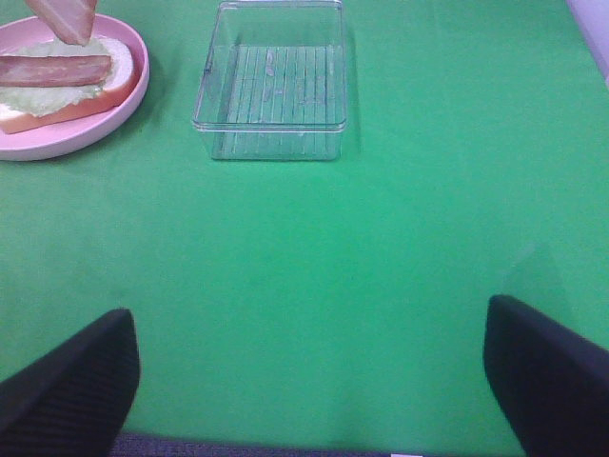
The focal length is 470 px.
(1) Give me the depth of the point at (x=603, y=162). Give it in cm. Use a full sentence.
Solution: The range from the camera to the point at (x=603, y=162) is 43.4 cm.
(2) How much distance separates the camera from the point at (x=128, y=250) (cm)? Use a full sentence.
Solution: From where the picture was taken, the point at (x=128, y=250) is about 38.8 cm away.
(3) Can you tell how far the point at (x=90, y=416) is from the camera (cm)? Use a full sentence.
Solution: The distance between the lens and the point at (x=90, y=416) is 9.7 cm.
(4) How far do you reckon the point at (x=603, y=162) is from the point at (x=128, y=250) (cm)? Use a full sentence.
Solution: The distance separating the point at (x=603, y=162) and the point at (x=128, y=250) is roughly 42.2 cm.
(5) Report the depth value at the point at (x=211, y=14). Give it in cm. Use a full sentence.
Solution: Judging by eye, the point at (x=211, y=14) is 57.9 cm from the camera.
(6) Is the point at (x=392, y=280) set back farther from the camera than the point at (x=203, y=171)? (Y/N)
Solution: N
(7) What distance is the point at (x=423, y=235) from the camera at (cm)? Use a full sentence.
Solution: The distance between the lens and the point at (x=423, y=235) is 39.2 cm.
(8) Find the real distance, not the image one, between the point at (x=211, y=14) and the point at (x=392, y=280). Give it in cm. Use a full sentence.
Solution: The actual distance between the point at (x=211, y=14) and the point at (x=392, y=280) is close to 40.2 cm.
